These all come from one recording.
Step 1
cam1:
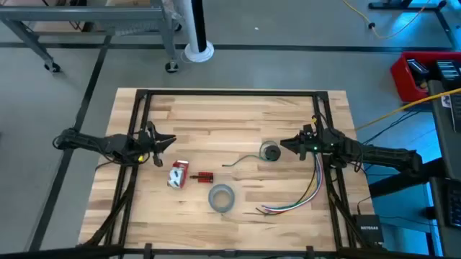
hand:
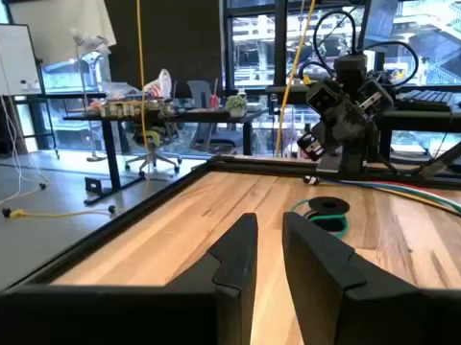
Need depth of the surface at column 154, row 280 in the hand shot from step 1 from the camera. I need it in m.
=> 0.40
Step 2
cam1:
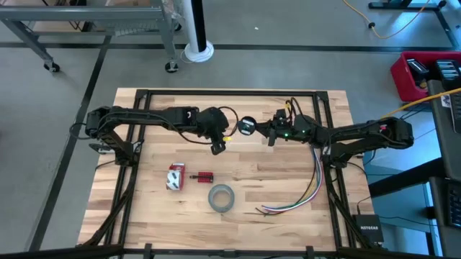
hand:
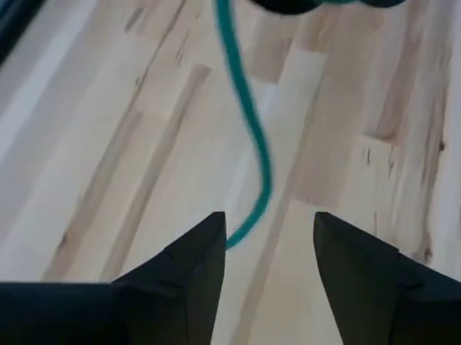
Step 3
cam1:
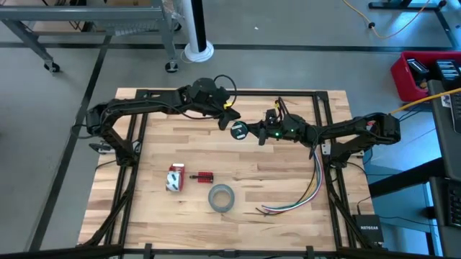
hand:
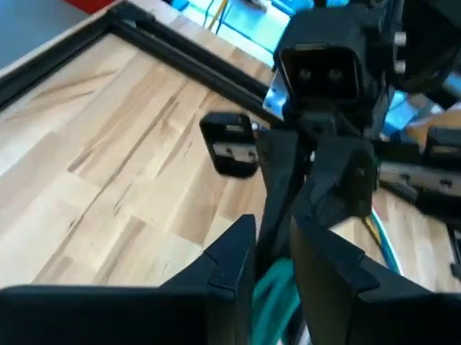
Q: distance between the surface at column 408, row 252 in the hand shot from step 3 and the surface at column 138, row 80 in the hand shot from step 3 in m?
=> 0.52
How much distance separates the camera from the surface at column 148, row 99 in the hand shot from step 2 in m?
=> 0.31
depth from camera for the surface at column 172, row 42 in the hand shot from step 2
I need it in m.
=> 0.33
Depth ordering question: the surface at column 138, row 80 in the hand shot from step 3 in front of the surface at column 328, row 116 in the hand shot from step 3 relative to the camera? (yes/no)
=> No.
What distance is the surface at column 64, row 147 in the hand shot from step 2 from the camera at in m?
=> 0.29
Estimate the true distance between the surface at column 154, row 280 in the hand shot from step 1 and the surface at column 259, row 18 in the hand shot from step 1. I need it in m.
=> 3.53
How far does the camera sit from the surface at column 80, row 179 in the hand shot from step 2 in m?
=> 0.28
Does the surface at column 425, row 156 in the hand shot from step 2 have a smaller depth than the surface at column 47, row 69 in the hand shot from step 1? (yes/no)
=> Yes.
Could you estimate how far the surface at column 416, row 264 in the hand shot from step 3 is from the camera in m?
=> 0.50
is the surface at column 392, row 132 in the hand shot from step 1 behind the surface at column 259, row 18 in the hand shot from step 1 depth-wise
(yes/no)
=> No.
